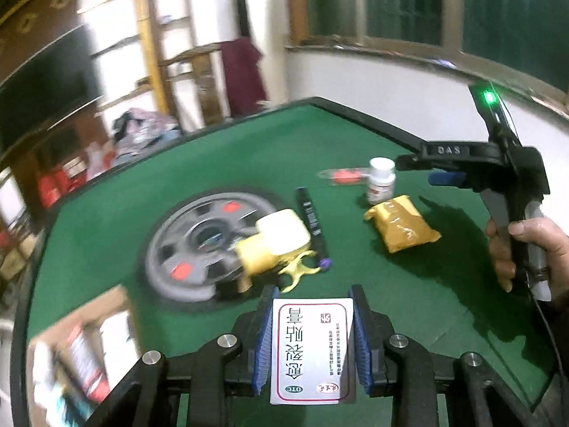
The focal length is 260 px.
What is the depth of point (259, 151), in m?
0.480
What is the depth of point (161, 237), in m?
0.317
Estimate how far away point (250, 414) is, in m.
0.164
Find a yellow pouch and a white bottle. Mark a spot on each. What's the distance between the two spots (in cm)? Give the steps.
Yellow pouch: pixel (400, 225), depth ~ 27.4 cm
White bottle: pixel (382, 168), depth ~ 30.0 cm
Offset across the image ~ 7.1 cm
Depth offset = 30.0 - 27.4 = 2.6 cm
Total distance = sqrt(offset across the image**2 + depth offset**2) = sqrt(7.1**2 + 2.6**2) = 7.6 cm
